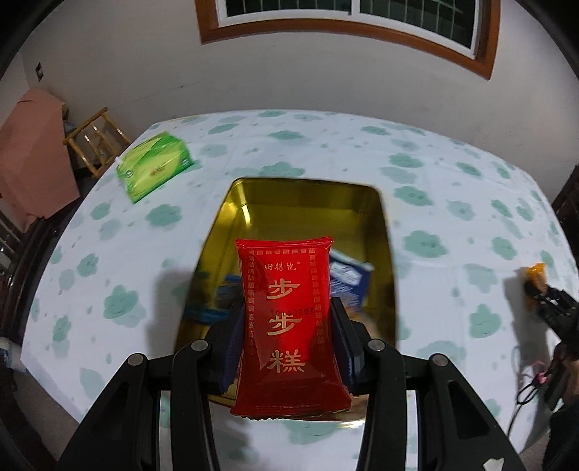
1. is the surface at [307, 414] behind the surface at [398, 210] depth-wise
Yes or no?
No
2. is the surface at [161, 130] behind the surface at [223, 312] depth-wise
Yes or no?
Yes
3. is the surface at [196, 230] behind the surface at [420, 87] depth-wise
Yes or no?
No
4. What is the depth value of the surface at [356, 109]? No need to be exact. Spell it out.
Ninety-nine centimetres
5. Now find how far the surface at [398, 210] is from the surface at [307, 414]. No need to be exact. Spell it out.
Twenty-eight centimetres
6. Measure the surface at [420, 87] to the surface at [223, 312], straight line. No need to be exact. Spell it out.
One hundred twenty-nine centimetres
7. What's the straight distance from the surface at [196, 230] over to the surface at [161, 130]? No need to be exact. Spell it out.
Forty-four centimetres
